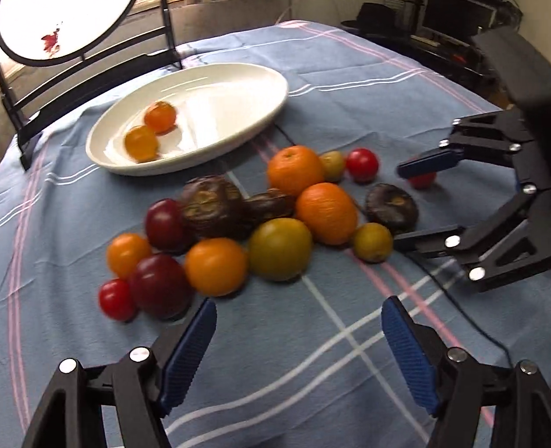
Between the point at x=225, y=147 and the white plate at pixel x=223, y=96, the object deeper in the scene is the white plate at pixel x=223, y=96.
The actual distance between the point at x=395, y=290 and the point at x=225, y=147 is close to 0.181m.
Of the point at x=336, y=399 and the point at x=361, y=173, nearest the camera position is the point at x=336, y=399.
The distance from the camera to the point at x=471, y=277 is 0.115m.
The distance from the camera to the point at x=523, y=240 is 0.099m.
The point at x=131, y=334 sits 0.151m from the camera.
The camera depth at the point at x=395, y=290 is 0.160m.
